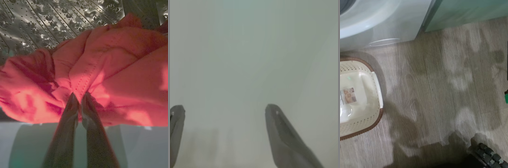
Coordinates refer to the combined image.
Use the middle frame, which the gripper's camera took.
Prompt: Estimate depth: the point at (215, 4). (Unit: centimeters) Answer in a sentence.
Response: The depth of the point at (215, 4) is 19.1 centimeters.

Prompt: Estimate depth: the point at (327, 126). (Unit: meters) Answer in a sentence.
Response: Looking through the camera, the point at (327, 126) is about 0.346 meters away.

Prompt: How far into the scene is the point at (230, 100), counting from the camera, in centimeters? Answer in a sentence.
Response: The point at (230, 100) has a depth from the camera of 27.2 centimeters.

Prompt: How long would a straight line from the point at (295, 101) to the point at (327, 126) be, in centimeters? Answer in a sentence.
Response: The point at (295, 101) and the point at (327, 126) are 9.2 centimeters apart.

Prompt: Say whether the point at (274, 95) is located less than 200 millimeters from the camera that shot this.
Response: No.

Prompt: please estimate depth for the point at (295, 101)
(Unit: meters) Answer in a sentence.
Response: The point at (295, 101) lies at roughly 0.294 meters from the camera.

